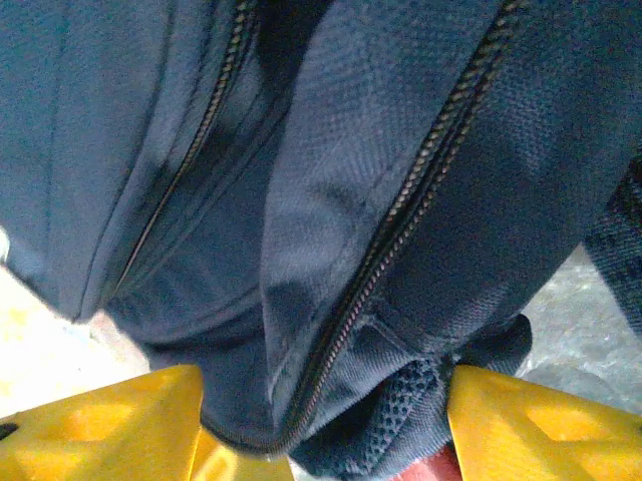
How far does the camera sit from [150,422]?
0.067 meters

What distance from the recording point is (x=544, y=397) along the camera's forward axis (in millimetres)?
73

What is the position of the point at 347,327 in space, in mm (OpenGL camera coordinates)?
(5, -18, -79)

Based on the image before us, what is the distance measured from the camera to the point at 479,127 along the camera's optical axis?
0.063m

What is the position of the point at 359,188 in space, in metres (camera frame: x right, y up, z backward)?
(0.006, 0.008, -0.067)

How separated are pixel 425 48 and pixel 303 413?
81mm

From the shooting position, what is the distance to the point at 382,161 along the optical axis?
0.064m

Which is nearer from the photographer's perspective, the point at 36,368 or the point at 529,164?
the point at 529,164

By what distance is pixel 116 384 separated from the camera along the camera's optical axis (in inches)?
3.15

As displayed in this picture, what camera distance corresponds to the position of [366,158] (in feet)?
0.211

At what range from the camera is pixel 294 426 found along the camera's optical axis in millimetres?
96

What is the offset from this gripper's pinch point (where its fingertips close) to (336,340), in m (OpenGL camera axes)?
(0.002, 0.014, 0.013)

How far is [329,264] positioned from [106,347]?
0.438 meters

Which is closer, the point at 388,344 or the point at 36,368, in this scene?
the point at 388,344

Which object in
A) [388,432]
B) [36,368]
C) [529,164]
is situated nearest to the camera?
[529,164]

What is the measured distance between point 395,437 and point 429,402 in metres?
0.015

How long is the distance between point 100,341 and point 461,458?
447 mm

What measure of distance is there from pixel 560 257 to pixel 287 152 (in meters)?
0.053

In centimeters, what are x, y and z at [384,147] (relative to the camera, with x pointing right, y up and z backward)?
(1.0, 1.4, -6.3)

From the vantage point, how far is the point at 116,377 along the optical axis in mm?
474

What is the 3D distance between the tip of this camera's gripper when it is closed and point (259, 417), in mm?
41

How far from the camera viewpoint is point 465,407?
0.270 ft

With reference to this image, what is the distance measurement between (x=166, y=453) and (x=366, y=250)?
5.4 cm

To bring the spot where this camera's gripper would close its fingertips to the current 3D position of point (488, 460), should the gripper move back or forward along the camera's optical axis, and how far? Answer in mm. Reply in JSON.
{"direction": "back", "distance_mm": 21}

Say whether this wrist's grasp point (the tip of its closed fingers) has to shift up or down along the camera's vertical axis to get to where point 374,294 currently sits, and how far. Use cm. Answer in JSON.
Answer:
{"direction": "up", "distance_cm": 2.4}

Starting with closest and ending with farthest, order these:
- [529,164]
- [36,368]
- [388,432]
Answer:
[529,164] → [388,432] → [36,368]
